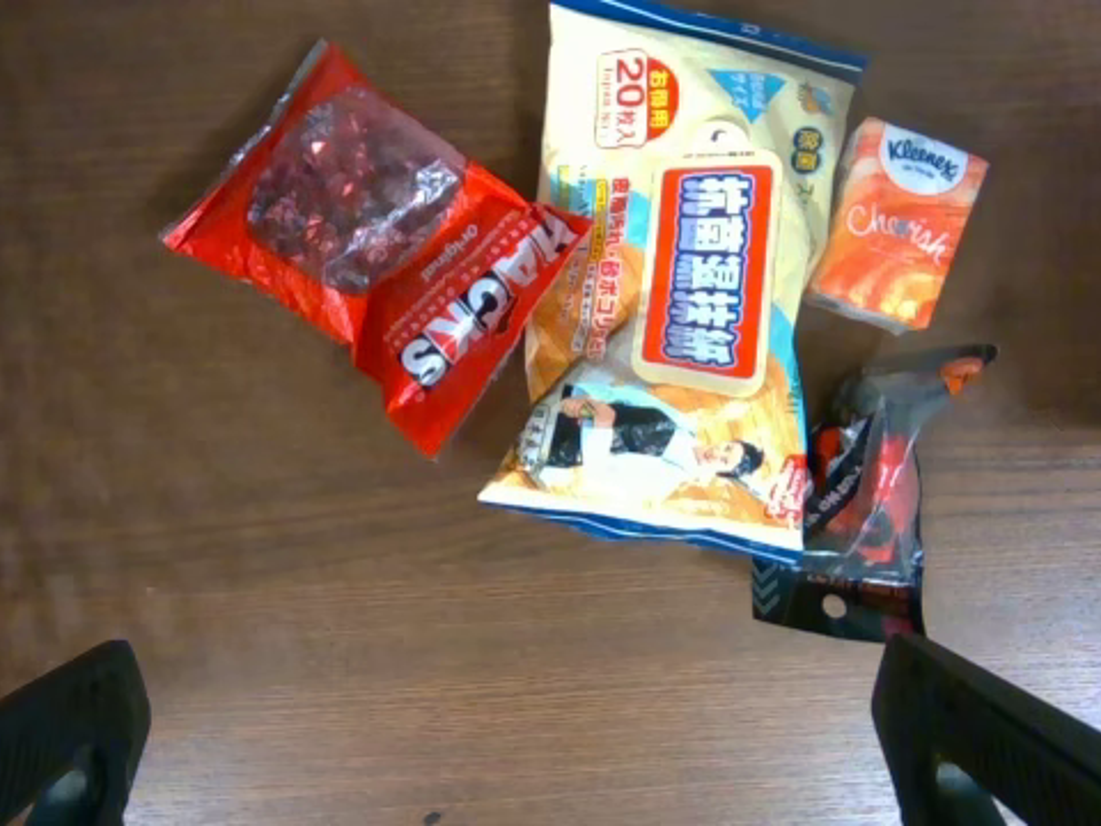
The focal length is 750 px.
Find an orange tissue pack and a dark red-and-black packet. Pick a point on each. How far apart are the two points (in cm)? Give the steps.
Orange tissue pack: pixel (895, 216), depth ≈ 30.0 cm
Dark red-and-black packet: pixel (861, 496), depth ≈ 29.5 cm
Gap across the image ≈ 11.4 cm
Depth gap = 30.0 − 29.5 = 0.5 cm
Distance = √(gap across the image² + depth gap²) = √(11.4² + 0.5²) = 11.4 cm
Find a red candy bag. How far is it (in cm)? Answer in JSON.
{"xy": [381, 242], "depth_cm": 30.3}
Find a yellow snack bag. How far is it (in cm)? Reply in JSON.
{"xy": [682, 299], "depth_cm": 29.2}
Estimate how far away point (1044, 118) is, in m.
0.327
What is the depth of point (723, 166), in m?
0.293
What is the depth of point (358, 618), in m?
0.336
